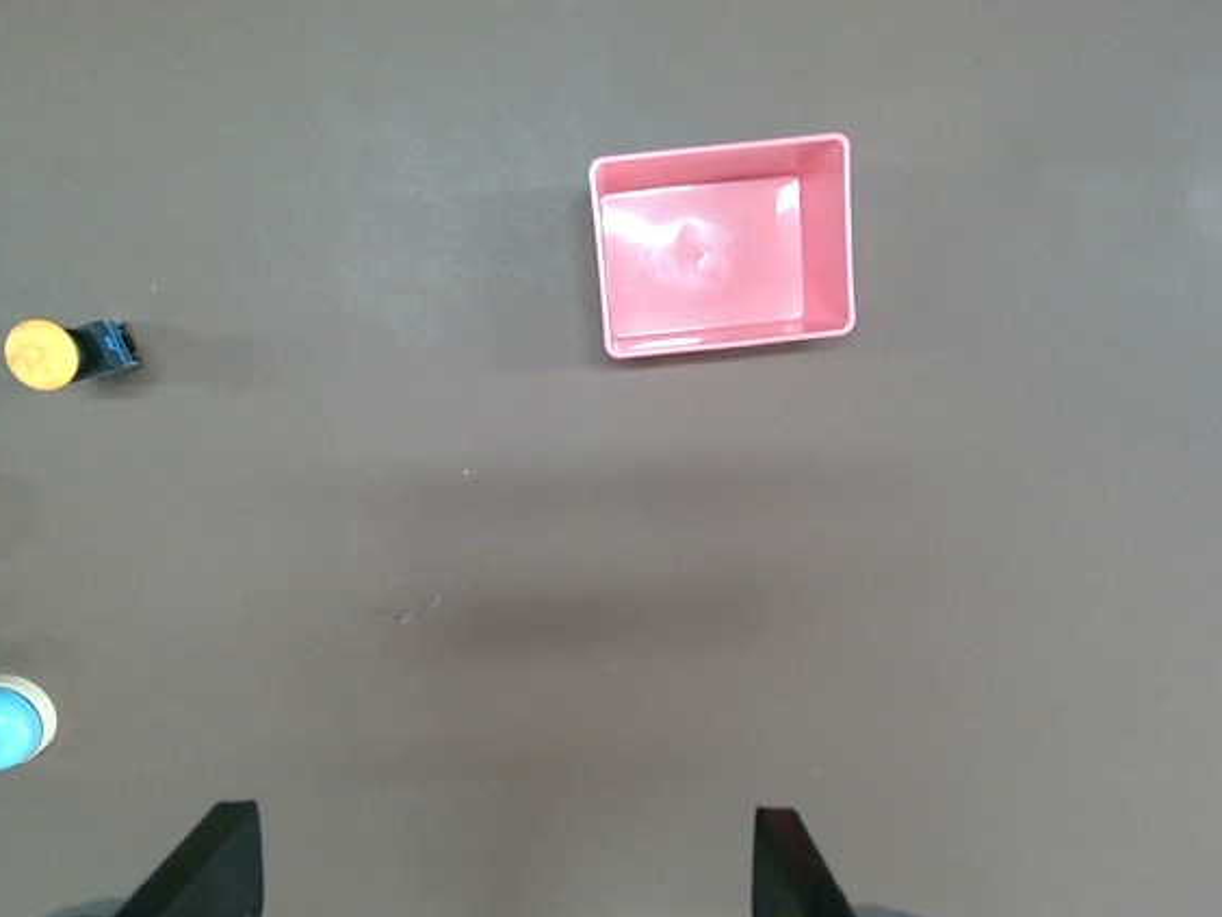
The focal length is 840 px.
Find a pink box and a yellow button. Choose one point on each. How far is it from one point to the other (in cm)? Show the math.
Pink box: pixel (722, 243), depth ~ 53.6 cm
Yellow button: pixel (48, 354), depth ~ 46.5 cm
Offset in the image plane ~ 39.8 cm
Depth offset = 53.6 - 46.5 = 7.1 cm
Straight-line distance = sqrt(offset in the image plane**2 + depth offset**2) = sqrt(39.8**2 + 7.1**2) = 40.4 cm
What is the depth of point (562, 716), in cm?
60.2
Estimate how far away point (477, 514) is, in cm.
57.0
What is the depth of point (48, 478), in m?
0.557
